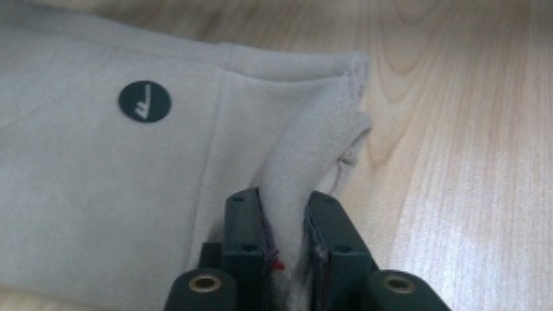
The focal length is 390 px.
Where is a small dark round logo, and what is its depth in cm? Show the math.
Pixel: (146, 97)
Endpoints: (119, 101), (169, 101)
Size in the image = 169 - 119 = 50 px
Real size ≈ 1.9 cm
Distance = focal length × real size / size in the image = 390 × 1.9 / 50 = 14.8 cm
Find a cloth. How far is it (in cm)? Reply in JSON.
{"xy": [45, 193], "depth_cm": 12.4}
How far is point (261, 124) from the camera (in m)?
0.136
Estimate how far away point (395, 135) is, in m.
0.141
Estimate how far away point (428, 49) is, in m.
0.157
